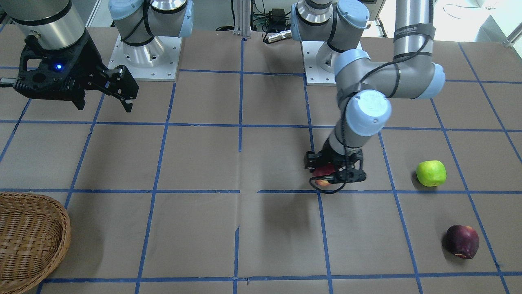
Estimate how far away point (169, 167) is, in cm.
87.9
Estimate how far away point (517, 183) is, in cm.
90.6
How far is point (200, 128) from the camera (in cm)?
95.6
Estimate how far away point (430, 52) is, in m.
0.579
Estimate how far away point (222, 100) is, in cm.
102.6
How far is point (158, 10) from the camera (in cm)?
87.4
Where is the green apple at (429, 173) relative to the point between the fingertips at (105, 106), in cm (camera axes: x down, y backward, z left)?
15.5, -28.2, -80.2
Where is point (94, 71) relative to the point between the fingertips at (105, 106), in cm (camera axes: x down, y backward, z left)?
-4.3, 9.5, -3.5
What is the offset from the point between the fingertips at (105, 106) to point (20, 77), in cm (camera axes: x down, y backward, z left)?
-1.1, 18.0, 1.4
